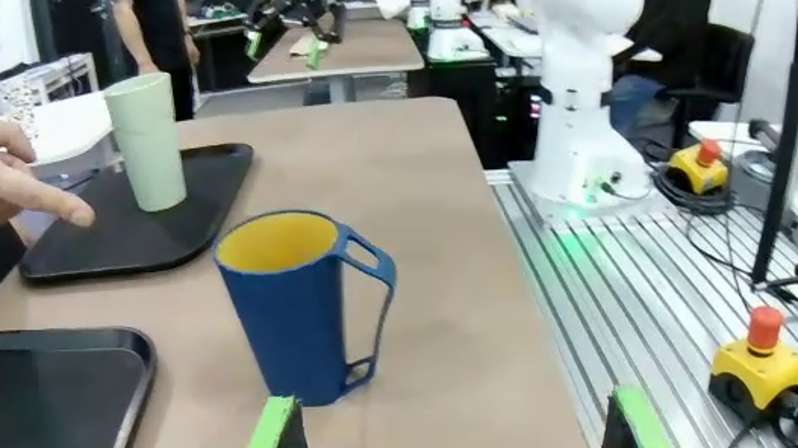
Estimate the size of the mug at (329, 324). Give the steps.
Actual size ~ 13.4 cm
Opposite edges: (283, 210), (356, 388)
Size in the image = sqrt((356 - 283)**2 + (388 - 210)**2) = 192 px
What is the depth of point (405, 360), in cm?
39.6
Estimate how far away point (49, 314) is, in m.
0.44
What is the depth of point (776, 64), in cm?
245.6
